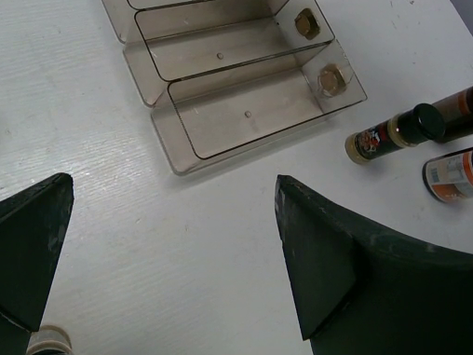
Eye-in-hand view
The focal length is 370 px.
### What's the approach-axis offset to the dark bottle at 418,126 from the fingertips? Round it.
17cm.

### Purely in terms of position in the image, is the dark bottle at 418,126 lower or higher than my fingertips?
Higher.

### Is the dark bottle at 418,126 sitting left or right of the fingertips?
Right.

